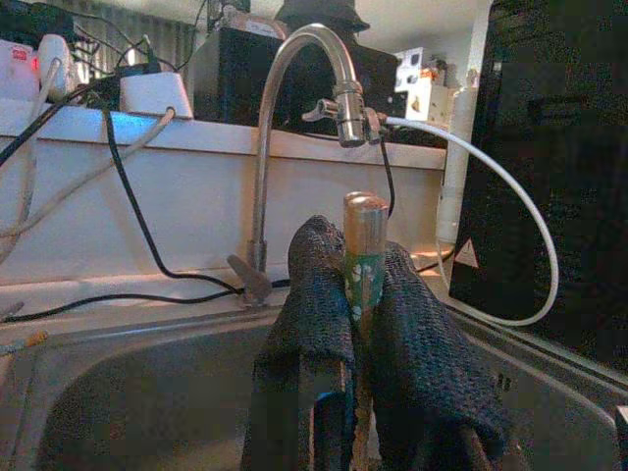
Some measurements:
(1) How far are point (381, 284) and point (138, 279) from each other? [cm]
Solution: About 49.1 cm.
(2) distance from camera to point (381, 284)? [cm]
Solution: 7.5 cm, roughly.
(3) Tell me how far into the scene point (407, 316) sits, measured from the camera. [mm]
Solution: About 68 mm.
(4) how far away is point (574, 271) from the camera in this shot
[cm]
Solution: About 48.0 cm from the camera.
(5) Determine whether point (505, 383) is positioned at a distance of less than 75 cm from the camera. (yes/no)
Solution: yes
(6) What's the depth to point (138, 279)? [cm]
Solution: About 50.2 cm from the camera.
